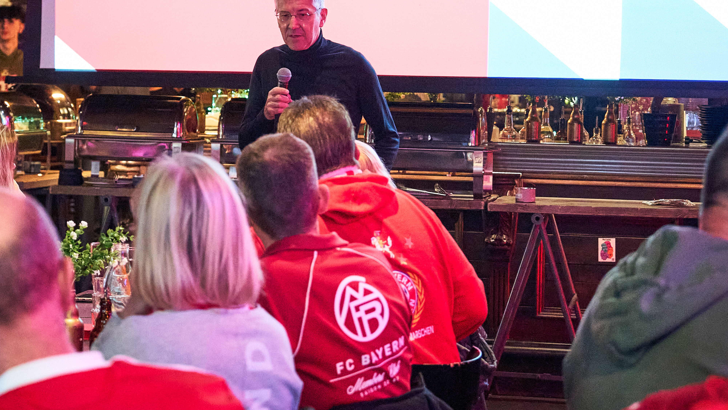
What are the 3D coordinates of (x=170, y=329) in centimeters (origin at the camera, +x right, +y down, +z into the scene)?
(-30, 20, 178)

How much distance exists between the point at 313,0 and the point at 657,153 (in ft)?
6.11

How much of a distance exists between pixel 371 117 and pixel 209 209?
272 cm

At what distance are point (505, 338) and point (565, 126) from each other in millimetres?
1303

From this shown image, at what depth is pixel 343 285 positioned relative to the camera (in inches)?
88.7

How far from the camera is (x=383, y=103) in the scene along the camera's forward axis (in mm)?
4500

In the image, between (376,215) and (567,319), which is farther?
(567,319)

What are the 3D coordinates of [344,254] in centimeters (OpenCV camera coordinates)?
(-4, 10, 230)

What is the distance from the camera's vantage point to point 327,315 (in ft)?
7.32

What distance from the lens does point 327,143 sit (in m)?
2.95

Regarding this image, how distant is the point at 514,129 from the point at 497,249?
2.79 feet

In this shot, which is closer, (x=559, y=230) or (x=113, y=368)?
(x=113, y=368)

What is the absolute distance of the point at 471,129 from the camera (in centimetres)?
531

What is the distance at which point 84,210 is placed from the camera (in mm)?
6480

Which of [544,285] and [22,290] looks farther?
[544,285]

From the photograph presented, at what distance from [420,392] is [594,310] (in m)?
0.49

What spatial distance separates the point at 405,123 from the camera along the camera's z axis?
5.36 meters

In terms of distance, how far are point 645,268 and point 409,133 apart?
3.53 m

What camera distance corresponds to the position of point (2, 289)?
4.37 feet

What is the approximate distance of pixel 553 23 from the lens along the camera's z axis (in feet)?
17.6

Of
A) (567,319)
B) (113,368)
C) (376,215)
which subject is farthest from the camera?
(567,319)

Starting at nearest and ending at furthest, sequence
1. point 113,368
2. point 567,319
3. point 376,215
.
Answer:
point 113,368 < point 376,215 < point 567,319

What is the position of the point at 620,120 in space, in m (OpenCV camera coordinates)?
(1.23, -0.41, 5.57)
